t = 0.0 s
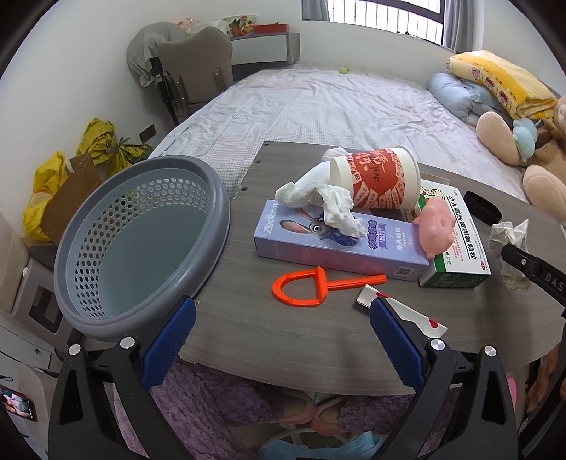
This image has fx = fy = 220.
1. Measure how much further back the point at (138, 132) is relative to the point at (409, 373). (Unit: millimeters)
1109 mm
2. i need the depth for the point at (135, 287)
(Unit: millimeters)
346 mm
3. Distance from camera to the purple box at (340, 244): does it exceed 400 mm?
No
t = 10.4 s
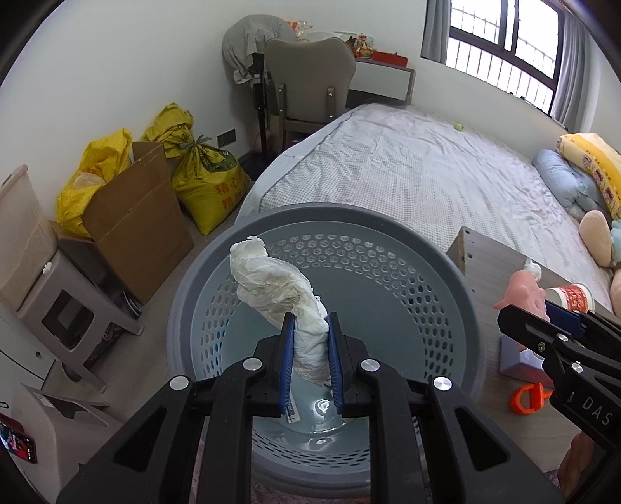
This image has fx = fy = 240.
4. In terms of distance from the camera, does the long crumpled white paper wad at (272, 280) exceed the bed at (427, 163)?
No
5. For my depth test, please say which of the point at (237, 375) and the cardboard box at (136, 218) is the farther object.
The cardboard box at (136, 218)
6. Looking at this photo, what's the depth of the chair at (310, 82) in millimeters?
927 mm
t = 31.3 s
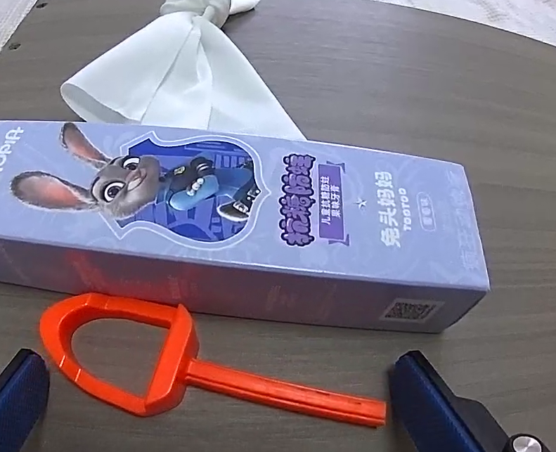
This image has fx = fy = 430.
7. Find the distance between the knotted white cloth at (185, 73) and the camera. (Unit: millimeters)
170 mm
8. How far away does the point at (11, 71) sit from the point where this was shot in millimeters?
179 mm
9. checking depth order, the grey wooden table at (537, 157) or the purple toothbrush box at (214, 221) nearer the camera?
The purple toothbrush box
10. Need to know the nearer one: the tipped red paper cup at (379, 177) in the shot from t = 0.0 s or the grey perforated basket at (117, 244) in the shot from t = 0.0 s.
The tipped red paper cup
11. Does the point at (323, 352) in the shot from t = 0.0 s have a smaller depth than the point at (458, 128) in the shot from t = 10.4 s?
Yes
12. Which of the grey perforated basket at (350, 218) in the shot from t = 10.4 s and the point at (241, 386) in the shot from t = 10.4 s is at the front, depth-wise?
The point at (241, 386) in the shot from t = 10.4 s
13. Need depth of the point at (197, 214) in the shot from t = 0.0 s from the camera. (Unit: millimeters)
338 mm
